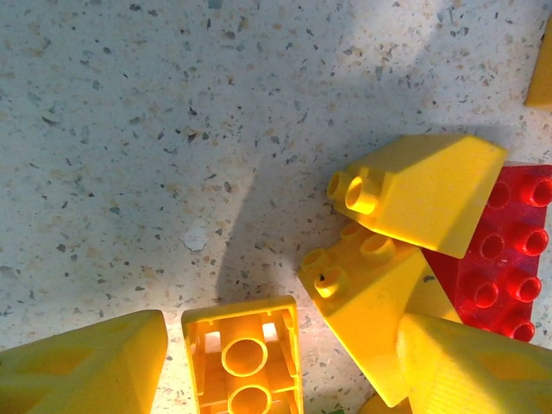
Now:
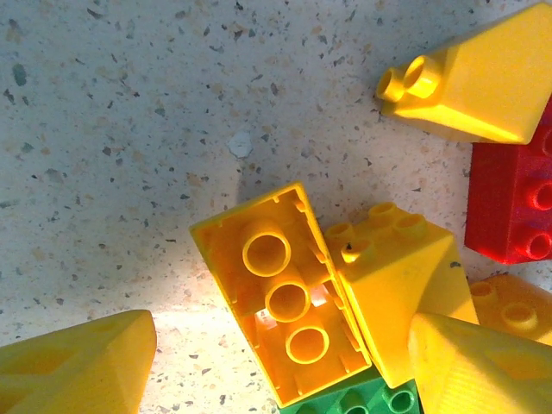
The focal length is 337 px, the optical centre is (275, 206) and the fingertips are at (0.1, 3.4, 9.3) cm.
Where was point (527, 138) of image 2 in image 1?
[461, 254]
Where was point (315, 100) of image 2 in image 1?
[268, 196]
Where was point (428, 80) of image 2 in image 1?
[367, 202]
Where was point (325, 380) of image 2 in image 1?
out of view
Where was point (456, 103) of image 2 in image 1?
[394, 224]
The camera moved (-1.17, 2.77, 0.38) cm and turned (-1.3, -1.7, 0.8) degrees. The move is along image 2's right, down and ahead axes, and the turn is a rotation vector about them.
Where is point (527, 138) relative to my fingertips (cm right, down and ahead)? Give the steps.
Same point in image 1: (461, 254)
Lens distortion: small
With the camera's turn undone = (461, 254) rotated by (1.3, 1.7, -0.8) degrees = (474, 244)
Shift in y = 244 - 138 = 106 px
Pixels from centre = 244 - 206 = 38 px
Depth = (focal length × move down - pixels from centre × move ahead) / shift = (337 × 2.77 - 38 × 0.38) / 106 = (933.49 - 14.44) / 106 = 919.05 / 106 = 8.7 cm
Right of the camera = (x - centre x) × depth / focal length = (527 - 275) × 8.7 / 337 = 6.5 cm
Down from the camera = (y - centre y) × depth / focal length = (138 - 206) × 8.7 / 337 = -1.8 cm
From the fingertips = (right, down, depth) - fingertips = (6.5, -1.8, 8.7) - (0.1, 3.4, 9.3) = (6.4, -5.2, -0.6) cm
Between the fingers? no
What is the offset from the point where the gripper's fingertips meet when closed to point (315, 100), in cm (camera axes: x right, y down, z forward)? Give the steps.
Same point in image 1: (268, 196)
Lens distortion: small
With the camera's turn undone = (268, 196) rotated by (1.3, 1.7, -0.8) degrees = (278, 188)
Shift in y = 188 - 100 = 88 px
Pixels from centre = 188 - 206 = -18 px
Depth = (focal length × move down - pixels from centre × move ahead) / shift = (337 × 2.77 - (-18) × 0.38) / 88 = (933.49 - (-6.84)) / 88 = 940.33 / 88 = 10.7 cm
Right of the camera = (x - centre x) × depth / focal length = (315 - 275) × 10.7 / 337 = 1.3 cm
Down from the camera = (y - centre y) × depth / focal length = (100 - 206) × 10.7 / 337 = -3.4 cm
From the fingertips = (right, down, depth) - fingertips = (1.3, -3.4, 10.7) - (0.1, 3.4, 9.3) = (1.2, -6.8, 1.4) cm
Between the fingers? no
